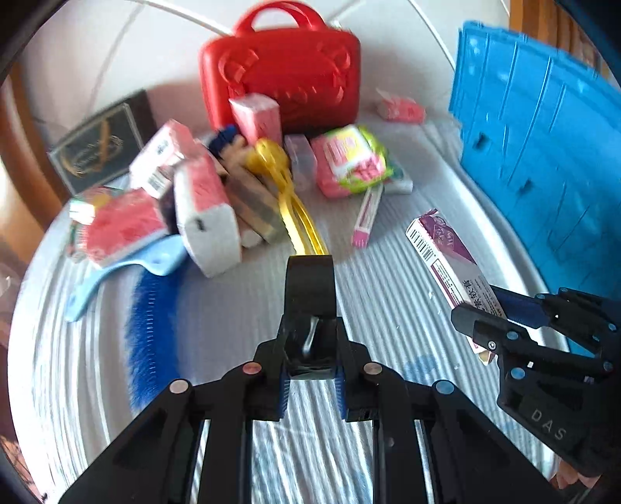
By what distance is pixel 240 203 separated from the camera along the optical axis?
0.245 meters

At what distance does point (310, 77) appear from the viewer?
1.045 feet

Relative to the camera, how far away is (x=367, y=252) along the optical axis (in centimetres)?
26.1

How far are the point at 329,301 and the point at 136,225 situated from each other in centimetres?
24.9

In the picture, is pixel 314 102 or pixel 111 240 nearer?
pixel 111 240

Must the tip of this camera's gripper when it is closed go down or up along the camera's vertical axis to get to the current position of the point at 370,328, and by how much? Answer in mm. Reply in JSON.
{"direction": "down", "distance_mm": 27}

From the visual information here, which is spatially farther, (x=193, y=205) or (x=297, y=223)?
(x=297, y=223)

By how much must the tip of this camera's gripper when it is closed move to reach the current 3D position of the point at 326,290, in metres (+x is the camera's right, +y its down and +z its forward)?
(0.007, -0.025, -0.044)

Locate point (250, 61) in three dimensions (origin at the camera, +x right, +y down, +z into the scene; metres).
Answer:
(-0.094, -0.319, 0.270)

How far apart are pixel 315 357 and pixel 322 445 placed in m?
0.133

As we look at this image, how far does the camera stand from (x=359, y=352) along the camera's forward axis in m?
0.086

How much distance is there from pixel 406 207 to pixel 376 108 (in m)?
0.401

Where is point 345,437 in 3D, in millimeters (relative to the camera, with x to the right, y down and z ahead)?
(29, 143, 155)

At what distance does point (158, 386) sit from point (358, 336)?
19.1 centimetres

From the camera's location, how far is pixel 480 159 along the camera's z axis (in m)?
0.289

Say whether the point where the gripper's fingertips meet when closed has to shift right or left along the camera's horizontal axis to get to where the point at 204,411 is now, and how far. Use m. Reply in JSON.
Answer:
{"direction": "left", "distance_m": 0.033}

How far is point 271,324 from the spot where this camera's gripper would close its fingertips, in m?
0.095

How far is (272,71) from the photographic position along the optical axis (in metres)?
0.294

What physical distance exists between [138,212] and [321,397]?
0.267m

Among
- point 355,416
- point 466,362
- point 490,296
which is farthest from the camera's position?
point 466,362

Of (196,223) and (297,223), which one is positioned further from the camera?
(297,223)

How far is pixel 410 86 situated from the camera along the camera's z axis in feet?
1.648

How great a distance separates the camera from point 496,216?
0.284 meters

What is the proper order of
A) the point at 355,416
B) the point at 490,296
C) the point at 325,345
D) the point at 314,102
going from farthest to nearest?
the point at 314,102
the point at 490,296
the point at 325,345
the point at 355,416

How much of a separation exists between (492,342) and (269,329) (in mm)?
180

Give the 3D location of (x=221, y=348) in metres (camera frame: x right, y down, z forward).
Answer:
(-0.081, 0.080, 0.201)

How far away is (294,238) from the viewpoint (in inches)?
8.63
